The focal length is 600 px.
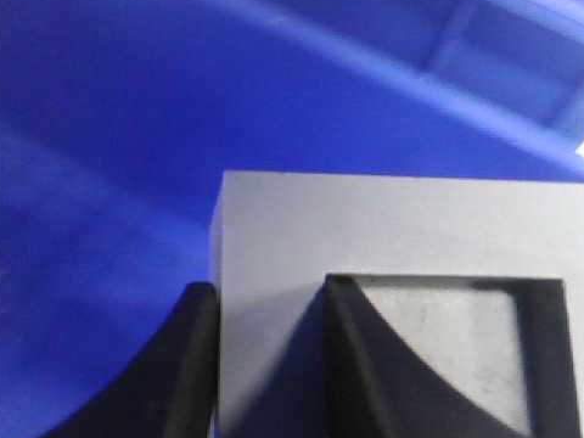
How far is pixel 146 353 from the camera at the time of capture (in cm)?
9.0

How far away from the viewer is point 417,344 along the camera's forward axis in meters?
0.14

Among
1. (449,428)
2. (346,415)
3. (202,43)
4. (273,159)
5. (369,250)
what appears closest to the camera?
(449,428)

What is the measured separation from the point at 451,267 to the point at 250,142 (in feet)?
0.75

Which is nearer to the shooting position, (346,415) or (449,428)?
(449,428)

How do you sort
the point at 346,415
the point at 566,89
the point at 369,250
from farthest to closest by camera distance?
1. the point at 566,89
2. the point at 369,250
3. the point at 346,415

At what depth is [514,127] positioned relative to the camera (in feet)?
0.92

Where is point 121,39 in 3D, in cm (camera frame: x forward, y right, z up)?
(33.3, -9.6, 10.1)

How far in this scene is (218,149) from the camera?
358 millimetres

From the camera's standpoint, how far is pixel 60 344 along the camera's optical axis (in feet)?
1.09

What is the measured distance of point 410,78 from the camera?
11.42 inches

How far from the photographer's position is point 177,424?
0.246 feet

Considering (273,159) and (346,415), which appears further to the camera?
(273,159)

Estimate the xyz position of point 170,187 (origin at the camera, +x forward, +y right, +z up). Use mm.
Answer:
(396, -80, 20)

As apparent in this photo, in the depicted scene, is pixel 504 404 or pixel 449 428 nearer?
pixel 449 428

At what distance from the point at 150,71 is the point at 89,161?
0.10 m

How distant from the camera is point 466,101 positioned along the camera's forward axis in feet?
0.94

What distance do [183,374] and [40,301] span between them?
0.29 metres

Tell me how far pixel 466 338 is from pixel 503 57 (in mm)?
348

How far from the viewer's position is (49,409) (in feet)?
1.02

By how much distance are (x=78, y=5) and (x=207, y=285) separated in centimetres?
27.0

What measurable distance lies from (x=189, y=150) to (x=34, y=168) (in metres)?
0.12

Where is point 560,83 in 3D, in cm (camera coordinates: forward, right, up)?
(43.6, 19.2, 9.7)
